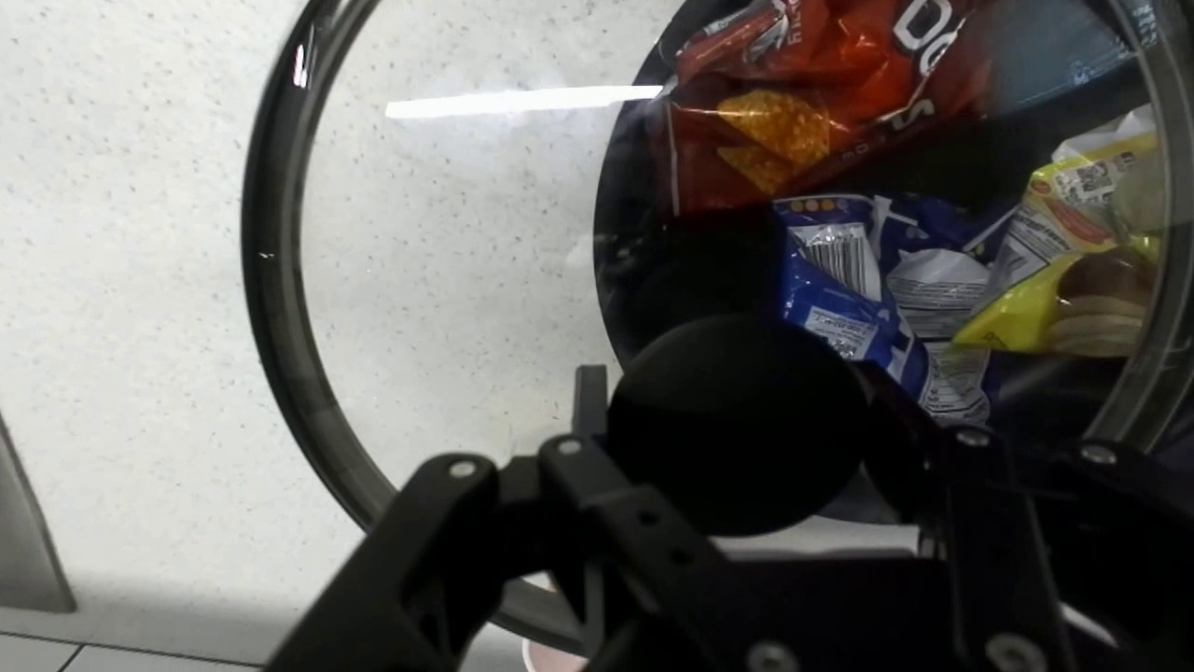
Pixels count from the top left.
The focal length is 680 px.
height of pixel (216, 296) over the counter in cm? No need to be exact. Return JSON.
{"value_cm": 0}

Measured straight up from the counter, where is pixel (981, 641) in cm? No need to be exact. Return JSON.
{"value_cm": 27}

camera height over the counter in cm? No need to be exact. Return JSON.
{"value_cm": 32}

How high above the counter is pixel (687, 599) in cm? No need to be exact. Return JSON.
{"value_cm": 26}

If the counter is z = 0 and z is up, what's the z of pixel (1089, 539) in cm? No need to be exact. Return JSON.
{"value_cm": 23}

